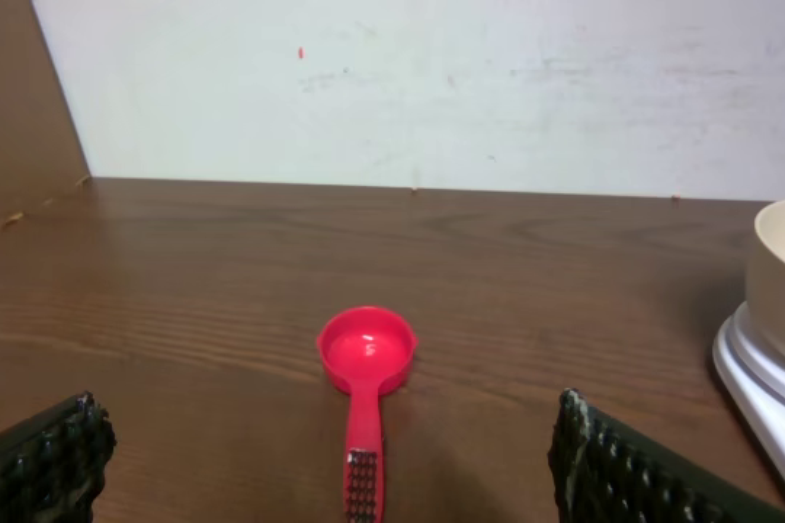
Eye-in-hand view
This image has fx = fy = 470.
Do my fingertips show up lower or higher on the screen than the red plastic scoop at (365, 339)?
Lower

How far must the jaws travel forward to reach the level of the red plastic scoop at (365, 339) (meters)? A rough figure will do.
~0.21 meters

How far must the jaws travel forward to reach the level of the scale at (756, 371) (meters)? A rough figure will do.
~0.14 meters

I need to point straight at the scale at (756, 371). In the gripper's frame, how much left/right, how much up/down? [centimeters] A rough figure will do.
Right by 24 centimeters; down by 10 centimeters

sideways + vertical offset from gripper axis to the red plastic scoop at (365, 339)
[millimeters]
Right by 21 millimeters; down by 125 millimeters

